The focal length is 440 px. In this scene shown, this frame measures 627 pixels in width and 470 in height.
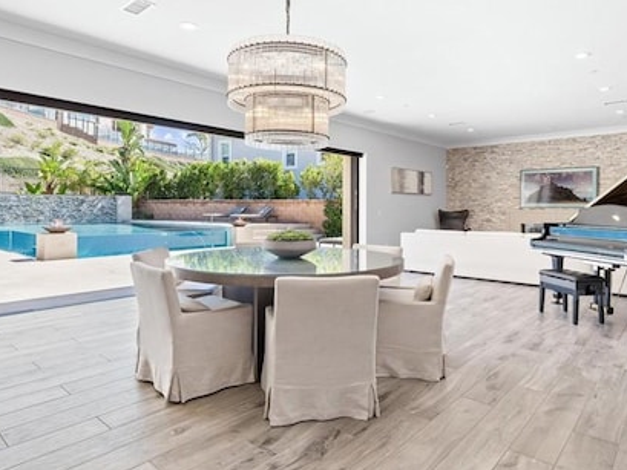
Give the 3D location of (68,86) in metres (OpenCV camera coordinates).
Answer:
(-2.44, -1.49, 4.39)

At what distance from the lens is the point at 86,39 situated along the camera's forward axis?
4260mm

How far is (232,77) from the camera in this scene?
306 cm

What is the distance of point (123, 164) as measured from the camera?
1413cm

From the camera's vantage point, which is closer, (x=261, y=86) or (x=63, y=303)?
(x=261, y=86)

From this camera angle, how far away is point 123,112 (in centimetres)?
487

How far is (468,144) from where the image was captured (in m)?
10.4

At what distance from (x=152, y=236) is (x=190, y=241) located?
90cm

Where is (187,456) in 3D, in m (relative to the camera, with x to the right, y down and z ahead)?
(-0.55, 0.96, 2.03)

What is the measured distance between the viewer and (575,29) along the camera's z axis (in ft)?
12.7

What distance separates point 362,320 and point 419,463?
67 centimetres

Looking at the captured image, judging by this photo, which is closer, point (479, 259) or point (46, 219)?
point (479, 259)

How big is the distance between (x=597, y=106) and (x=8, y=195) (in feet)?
43.9

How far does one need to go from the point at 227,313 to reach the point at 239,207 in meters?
11.2

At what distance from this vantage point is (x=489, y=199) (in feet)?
33.6

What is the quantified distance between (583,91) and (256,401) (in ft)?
19.7

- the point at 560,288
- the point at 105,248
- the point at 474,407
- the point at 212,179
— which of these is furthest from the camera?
the point at 212,179

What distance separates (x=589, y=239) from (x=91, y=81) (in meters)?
5.27

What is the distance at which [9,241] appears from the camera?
10609 mm

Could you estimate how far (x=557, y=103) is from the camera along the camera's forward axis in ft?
21.6

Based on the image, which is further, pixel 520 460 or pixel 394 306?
pixel 394 306

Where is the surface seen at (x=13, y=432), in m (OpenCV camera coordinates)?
(-1.45, 0.94, 2.26)

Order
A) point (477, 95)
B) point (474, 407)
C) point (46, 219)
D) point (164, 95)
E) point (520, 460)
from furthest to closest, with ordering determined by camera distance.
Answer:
point (46, 219) → point (477, 95) → point (164, 95) → point (474, 407) → point (520, 460)
